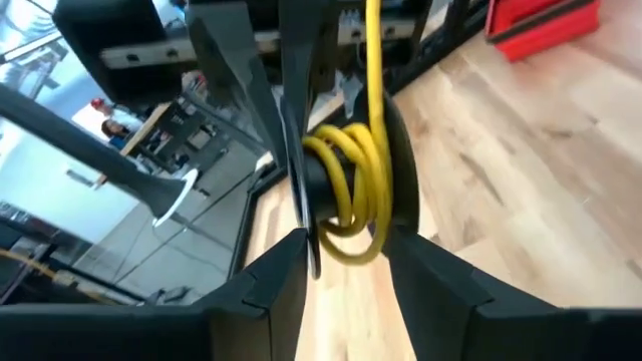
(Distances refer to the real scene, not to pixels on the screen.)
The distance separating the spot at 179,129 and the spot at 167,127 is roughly 0.11 meters.
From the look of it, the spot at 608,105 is 0.30 meters from the camera.
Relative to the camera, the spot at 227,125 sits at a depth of 2.69 meters.
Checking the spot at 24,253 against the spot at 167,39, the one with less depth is the spot at 167,39.
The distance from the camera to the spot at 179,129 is 2.99 meters.
